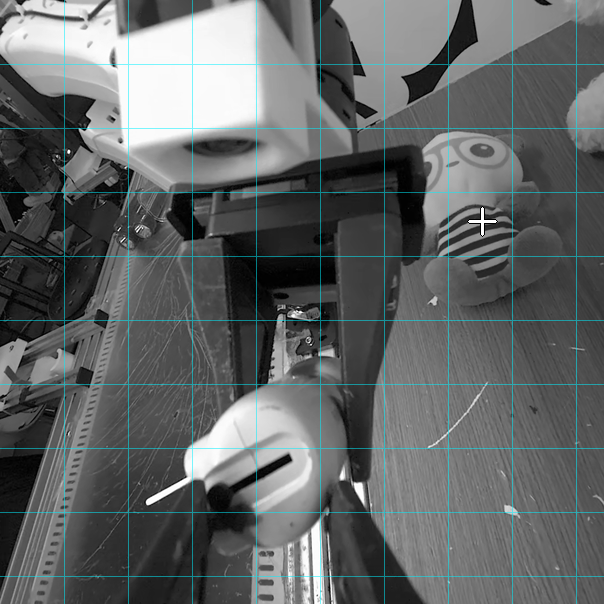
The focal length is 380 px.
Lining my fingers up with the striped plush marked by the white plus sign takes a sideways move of 190 millimeters right.
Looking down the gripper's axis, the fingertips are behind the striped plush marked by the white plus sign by 279 millimeters.
